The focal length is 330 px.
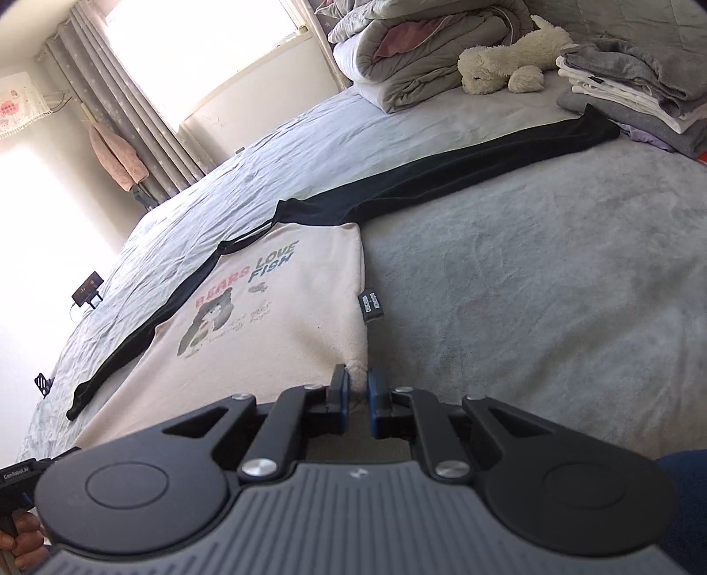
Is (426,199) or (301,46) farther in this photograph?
(301,46)

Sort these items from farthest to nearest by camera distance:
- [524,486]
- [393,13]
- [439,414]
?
[393,13] → [439,414] → [524,486]

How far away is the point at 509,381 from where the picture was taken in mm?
195

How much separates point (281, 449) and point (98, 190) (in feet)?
9.970

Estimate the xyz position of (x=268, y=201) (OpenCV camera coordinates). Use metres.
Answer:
(-0.192, -0.204, 0.688)

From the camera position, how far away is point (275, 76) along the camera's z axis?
83.40 inches

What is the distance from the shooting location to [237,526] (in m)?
0.041

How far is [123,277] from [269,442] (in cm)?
133.6

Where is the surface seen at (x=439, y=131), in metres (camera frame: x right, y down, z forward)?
(0.149, -0.291, 0.527)

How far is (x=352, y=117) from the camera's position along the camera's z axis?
2.969 feet

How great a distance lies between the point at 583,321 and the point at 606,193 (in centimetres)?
16.5

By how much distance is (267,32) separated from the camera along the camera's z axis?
77.53 inches

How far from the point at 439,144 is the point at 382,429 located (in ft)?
1.677

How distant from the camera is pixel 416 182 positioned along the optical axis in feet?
1.387

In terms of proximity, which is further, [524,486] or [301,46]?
[301,46]

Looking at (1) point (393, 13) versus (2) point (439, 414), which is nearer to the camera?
(2) point (439, 414)

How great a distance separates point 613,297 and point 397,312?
18.5 cm

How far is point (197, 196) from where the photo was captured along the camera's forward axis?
1262 millimetres

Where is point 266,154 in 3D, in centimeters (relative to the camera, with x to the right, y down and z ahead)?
(-33.0, -50.9, 110.1)

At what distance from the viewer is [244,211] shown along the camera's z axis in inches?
28.67

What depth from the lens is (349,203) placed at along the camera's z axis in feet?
1.577

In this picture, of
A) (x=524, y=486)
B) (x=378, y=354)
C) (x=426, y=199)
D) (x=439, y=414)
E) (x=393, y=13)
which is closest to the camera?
(x=524, y=486)

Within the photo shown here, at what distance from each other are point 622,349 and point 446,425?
0.176m
